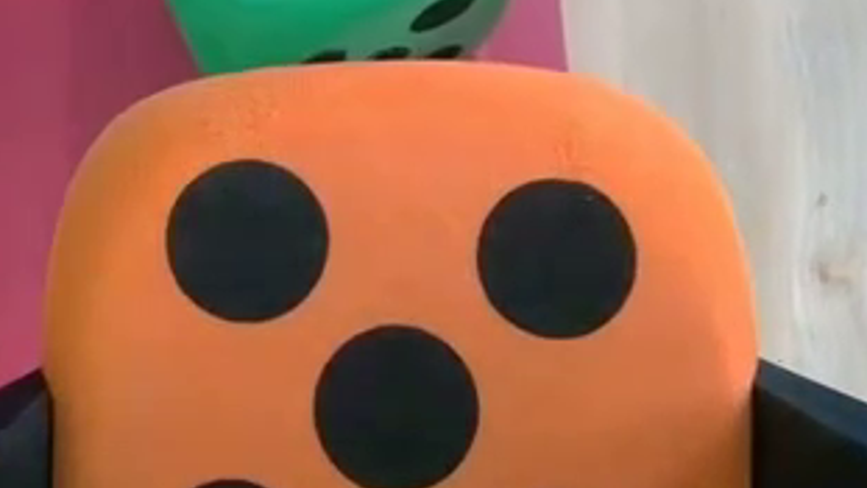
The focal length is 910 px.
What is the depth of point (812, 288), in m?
0.254
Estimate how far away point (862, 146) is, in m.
0.258
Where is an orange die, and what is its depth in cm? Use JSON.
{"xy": [397, 408], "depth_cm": 9.5}
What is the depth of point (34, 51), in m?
0.272
